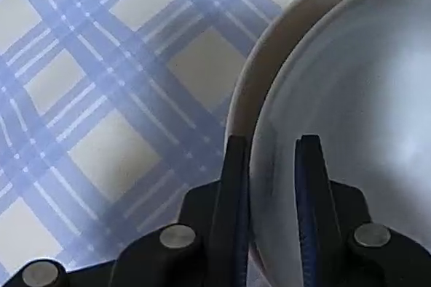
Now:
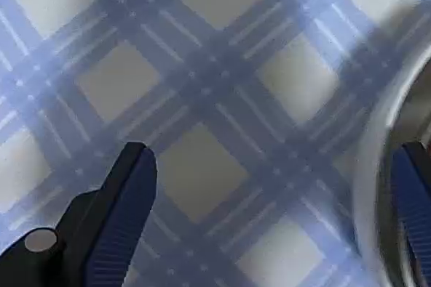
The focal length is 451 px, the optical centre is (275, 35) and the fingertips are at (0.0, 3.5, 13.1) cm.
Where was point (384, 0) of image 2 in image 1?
out of view
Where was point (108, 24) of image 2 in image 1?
[52, 37]
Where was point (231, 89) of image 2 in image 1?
[145, 81]
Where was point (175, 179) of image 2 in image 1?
[95, 165]
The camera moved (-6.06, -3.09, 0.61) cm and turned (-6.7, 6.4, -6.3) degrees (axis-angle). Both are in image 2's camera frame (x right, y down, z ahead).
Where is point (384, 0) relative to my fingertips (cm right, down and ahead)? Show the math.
Same point in image 1: out of view, so can't triangulate
Estimated depth ≈ 20.6 cm
Right of the camera ≈ 5.1 cm
Down from the camera ≈ -1.7 cm
From the fingertips = (right, down, depth) - fingertips = (5.1, -1.7, 20.6) - (0.0, 3.5, 13.1) = (5.1, -5.2, 7.5) cm
Would the fingertips close on that exact spot? no
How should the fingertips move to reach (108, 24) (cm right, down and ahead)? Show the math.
Same point in image 1: (52, 37)
Lens distortion: too large to triangulate
Estimated depth ≈ 18.1 cm
Right of the camera ≈ -7.0 cm
Down from the camera ≈ -0.5 cm
From the fingertips = (right, down, depth) - fingertips = (-7.0, -0.5, 18.1) - (0.0, 3.5, 13.1) = (-7.0, -4.0, 5.0) cm
Would the fingertips close on that exact spot? no
